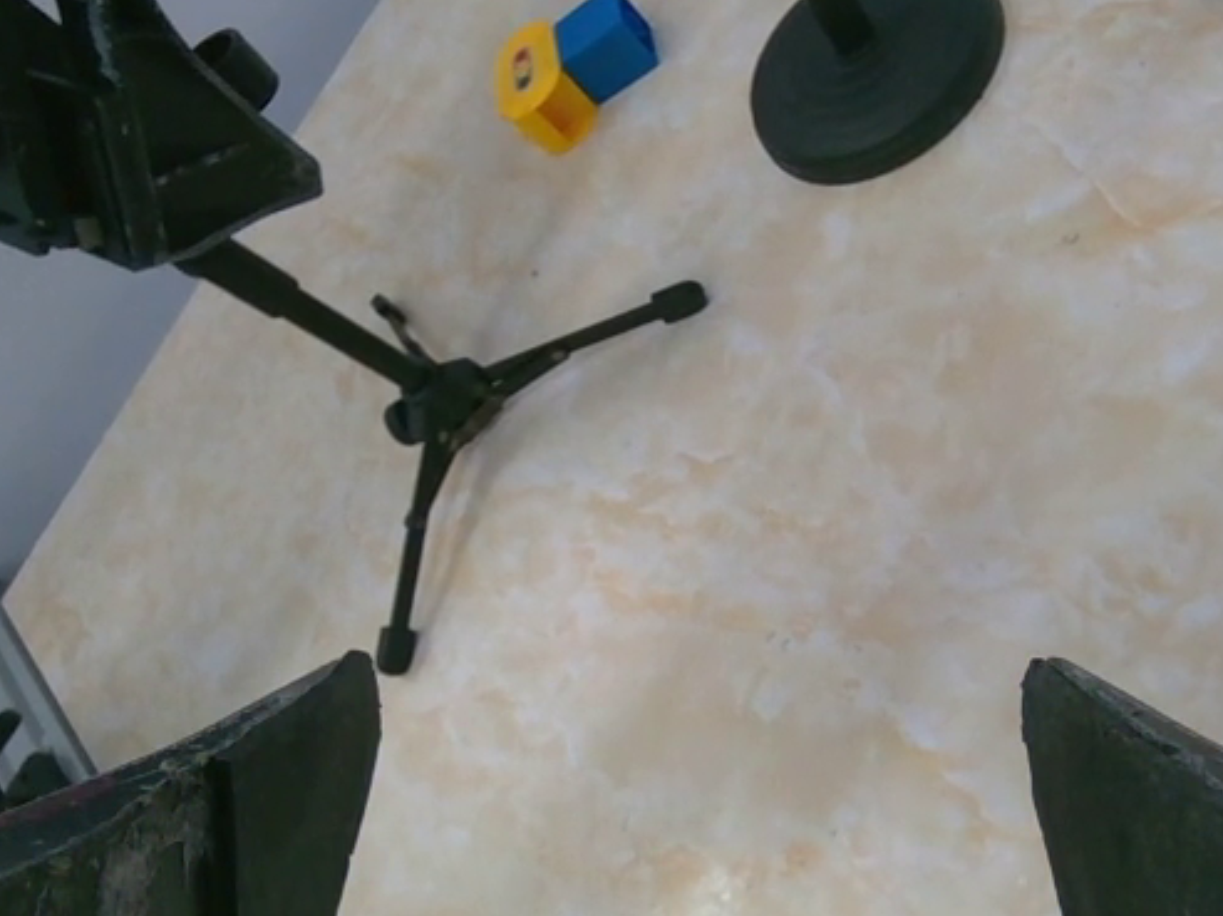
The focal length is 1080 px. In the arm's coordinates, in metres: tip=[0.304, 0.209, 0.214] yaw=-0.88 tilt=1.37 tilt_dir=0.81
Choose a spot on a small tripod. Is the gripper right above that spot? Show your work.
Small tripod: at (452, 390)
Where the gripper would land: (1066, 881)
Error right in the picture ~ -0.224 m
Error up in the picture ~ 0.217 m
Picture right, in the arm's axes = (cos(yaw), sin(yaw)) = (cos(-0.88), sin(-0.88)) = (0.637, -0.771)
Picture up, in the arm's axes = (-sin(yaw), cos(yaw)) = (0.771, 0.637)
Move = error right * picture right + error up * picture up = -0.224 * (0.637, -0.771) + 0.217 * (0.771, 0.637) = (0.025, 0.311) m
New position = tip + move = (0.304, 0.209) + (0.025, 0.311) = (0.329, 0.520) m
Distance to move = sqrt(0.025**2 + 0.311**2) = 0.312 m
Lined up (within 0.02 m)? 0.312 >= 0.02, so no
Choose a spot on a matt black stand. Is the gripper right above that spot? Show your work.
Matt black stand: at (884, 50)
Where the gripper would land: (1066, 881)
Error right in the picture ~ -0.019 m
Error up in the picture ~ 0.317 m
Picture right, in the arm's axes = (cos(yaw), sin(yaw)) = (cos(-0.88), sin(-0.88)) = (0.637, -0.771)
Picture up, in the arm's axes = (-sin(yaw), cos(yaw)) = (0.771, 0.637)
Move = error right * picture right + error up * picture up = -0.019 * (0.637, -0.771) + 0.317 * (0.771, 0.637) = (0.232, 0.217) m
New position = tip + move = (0.304, 0.209) + (0.232, 0.217) = (0.536, 0.426) m
Distance to move = sqrt(0.232**2 + 0.217**2) = 0.318 m
Lined up (within 0.02 m)? 0.318 >= 0.02, so no
